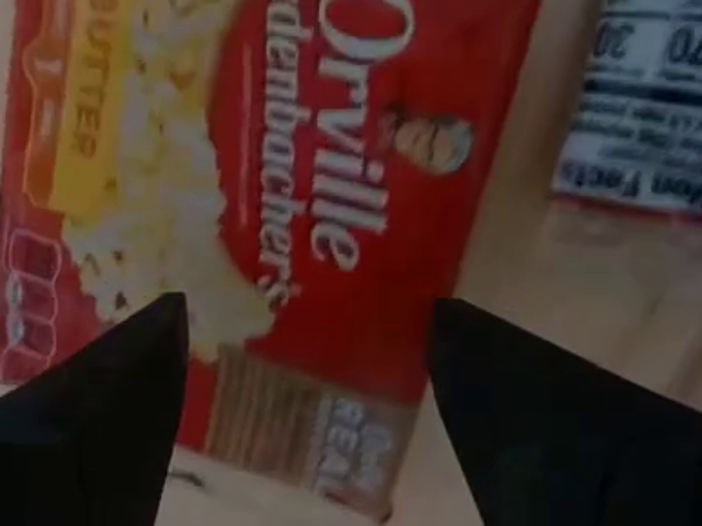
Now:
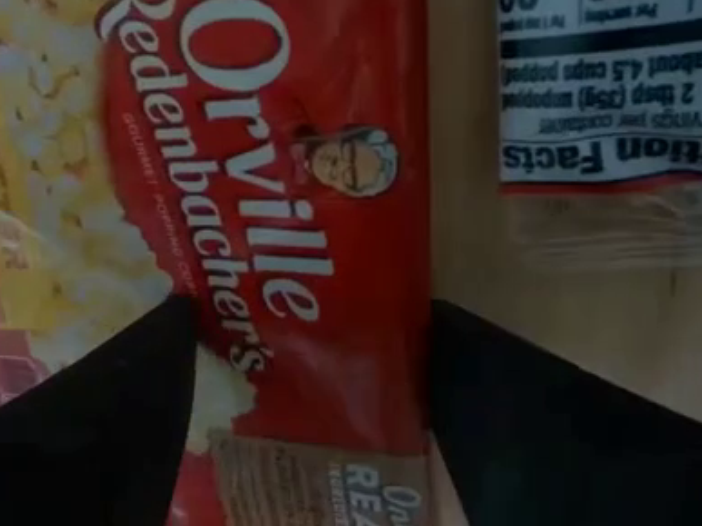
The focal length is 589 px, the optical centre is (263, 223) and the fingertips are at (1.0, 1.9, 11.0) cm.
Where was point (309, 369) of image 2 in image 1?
[330, 310]
